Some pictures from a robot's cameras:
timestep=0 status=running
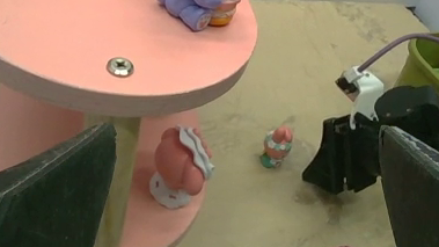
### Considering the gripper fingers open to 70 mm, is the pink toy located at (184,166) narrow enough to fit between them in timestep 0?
yes

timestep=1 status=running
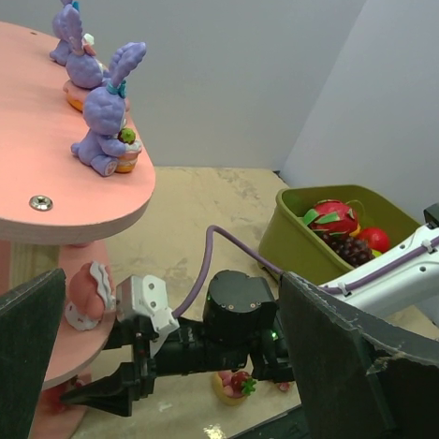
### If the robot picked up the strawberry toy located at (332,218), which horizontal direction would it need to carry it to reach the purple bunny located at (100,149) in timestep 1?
left

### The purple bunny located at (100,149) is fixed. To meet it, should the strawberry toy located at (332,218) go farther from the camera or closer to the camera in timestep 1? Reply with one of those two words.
closer

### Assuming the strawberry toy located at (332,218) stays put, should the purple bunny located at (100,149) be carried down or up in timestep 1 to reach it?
down

